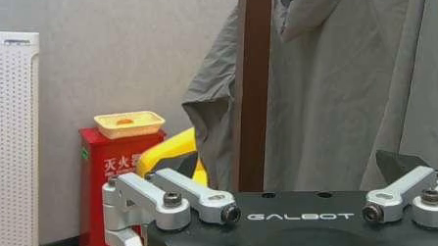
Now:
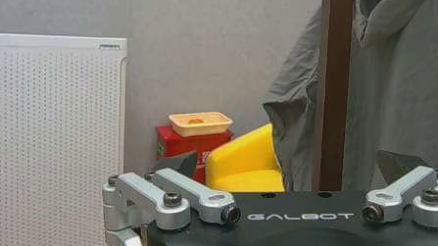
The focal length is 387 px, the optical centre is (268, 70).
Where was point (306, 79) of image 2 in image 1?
[228, 76]
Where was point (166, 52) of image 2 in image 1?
[89, 47]
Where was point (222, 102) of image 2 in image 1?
[154, 100]
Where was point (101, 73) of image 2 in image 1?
[8, 73]
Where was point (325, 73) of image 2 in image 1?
[243, 72]
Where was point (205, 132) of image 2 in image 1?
[135, 133]
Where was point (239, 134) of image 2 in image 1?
[171, 134]
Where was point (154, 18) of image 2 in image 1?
[74, 10]
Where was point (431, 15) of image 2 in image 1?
[353, 7]
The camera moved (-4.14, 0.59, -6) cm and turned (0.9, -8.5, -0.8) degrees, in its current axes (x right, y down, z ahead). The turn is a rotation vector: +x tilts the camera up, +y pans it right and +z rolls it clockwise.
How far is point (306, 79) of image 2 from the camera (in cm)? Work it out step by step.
In image 1: (228, 76)
Lens distortion: small
Without the rotation = (228, 76) rotated by (-0.9, 8.5, 0.8) degrees = (285, 82)
Shift in x = 285 - 306 = -21 px
Pixels from centre = 285 - 268 = 17 px
Depth = (focal length * move right - pixels from centre * move ahead) / shift = (387 * (-4.14) - 17 * (-6)) / (-21) = (-1602.18 - (-102)) / (-21) = -1500.18 / (-21) = 71.4 cm
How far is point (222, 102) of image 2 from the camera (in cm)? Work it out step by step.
In image 1: (154, 100)
Lens distortion: small
Without the rotation = (154, 100) rotated by (-0.9, 8.5, 0.8) degrees = (214, 104)
Shift in x = 214 - 222 = -8 px, too small to triangulate
Estimated depth: about 214.7 cm
